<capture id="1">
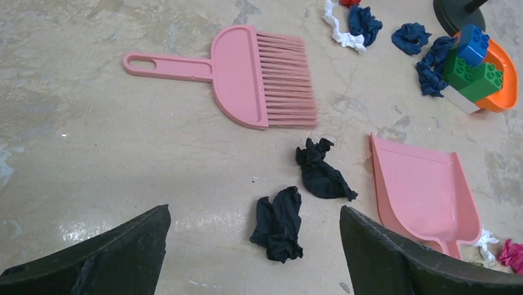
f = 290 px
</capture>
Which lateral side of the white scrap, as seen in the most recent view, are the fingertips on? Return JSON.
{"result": "left"}
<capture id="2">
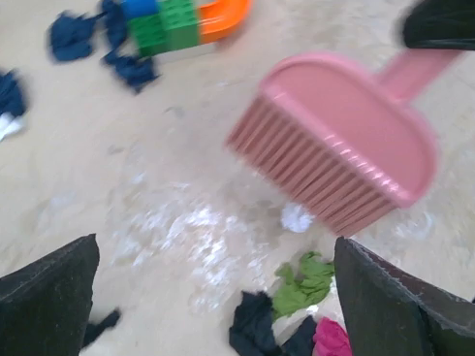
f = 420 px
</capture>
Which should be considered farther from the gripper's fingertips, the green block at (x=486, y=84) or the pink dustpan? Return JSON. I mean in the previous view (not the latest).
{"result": "green block"}
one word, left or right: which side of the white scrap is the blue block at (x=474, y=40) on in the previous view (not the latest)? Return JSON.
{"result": "right"}
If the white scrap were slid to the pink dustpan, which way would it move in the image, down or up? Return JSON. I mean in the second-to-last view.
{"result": "down"}
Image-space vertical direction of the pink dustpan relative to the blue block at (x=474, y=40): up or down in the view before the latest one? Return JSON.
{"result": "down"}
